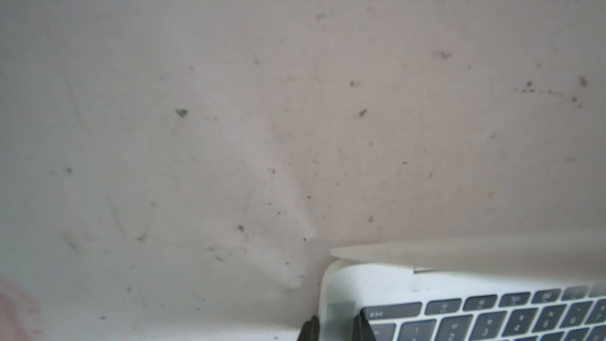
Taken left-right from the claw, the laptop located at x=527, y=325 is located 94 millimetres right.
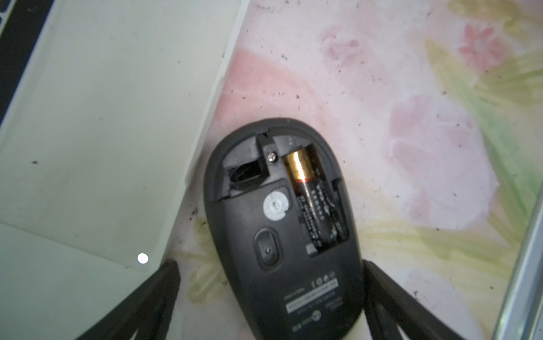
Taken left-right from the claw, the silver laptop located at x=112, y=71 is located 78 millimetres left.
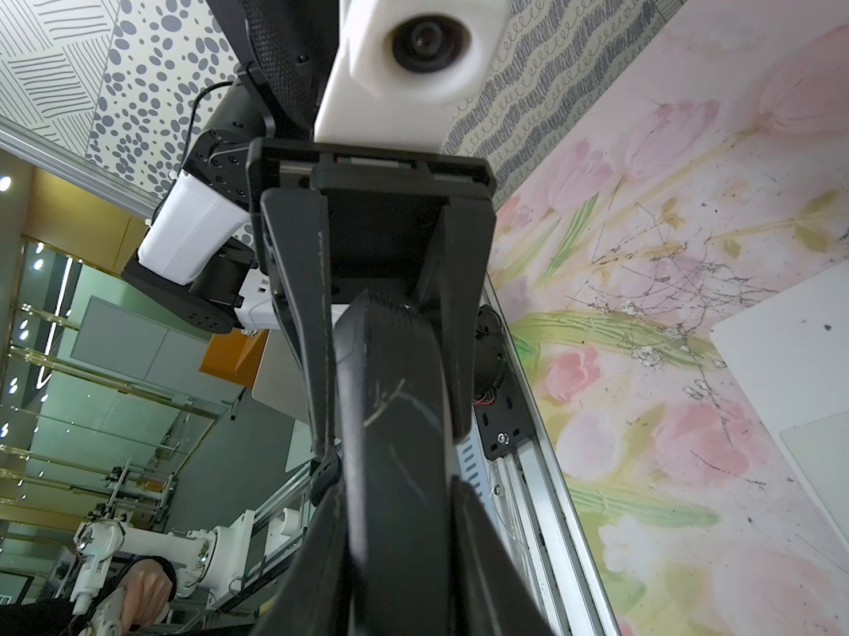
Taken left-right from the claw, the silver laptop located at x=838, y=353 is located 293 millimetres right.
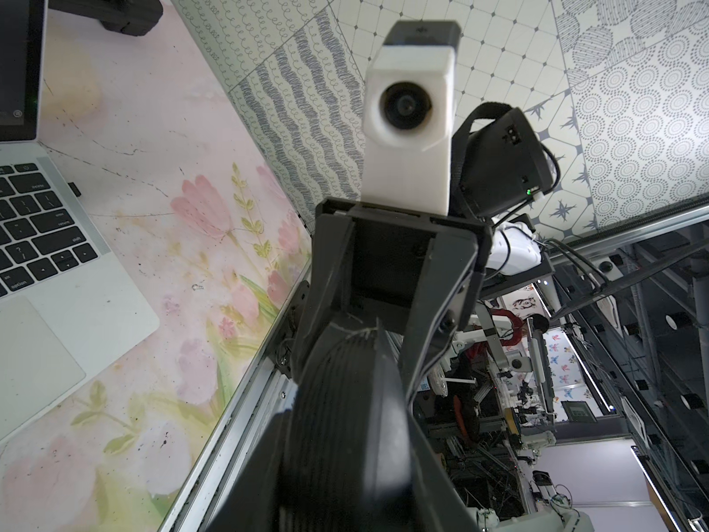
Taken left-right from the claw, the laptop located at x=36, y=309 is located 265 millimetres left.
